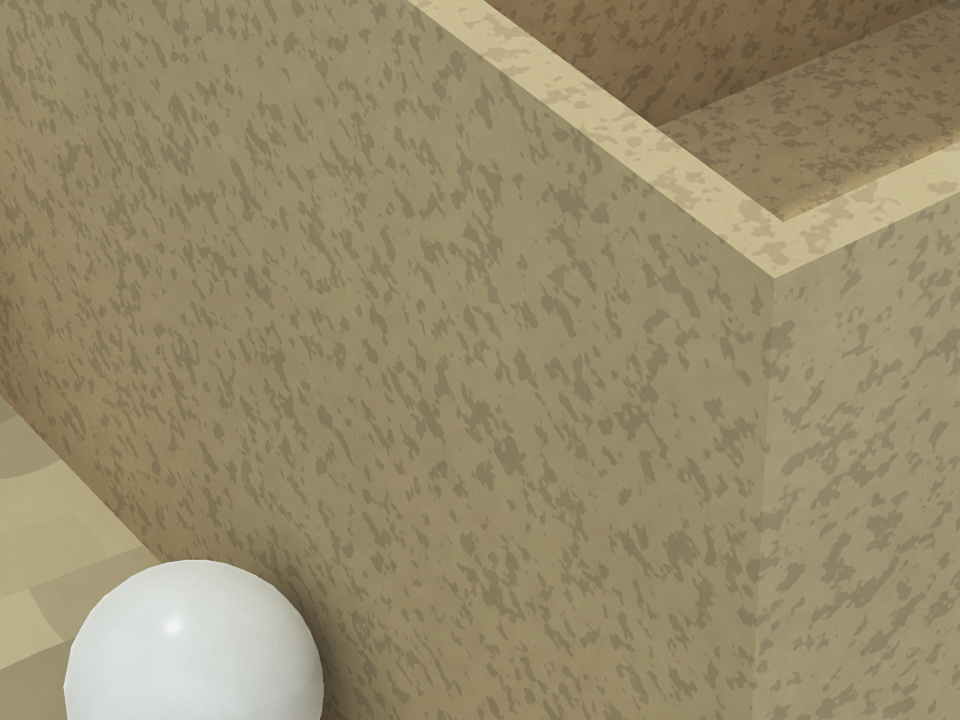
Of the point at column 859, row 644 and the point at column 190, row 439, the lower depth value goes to the point at column 859, row 644.
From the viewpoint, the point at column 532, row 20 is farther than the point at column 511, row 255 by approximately 11 in.
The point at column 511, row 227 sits 23 in from the camera.
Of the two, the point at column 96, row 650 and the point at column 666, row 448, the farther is the point at column 96, row 650.
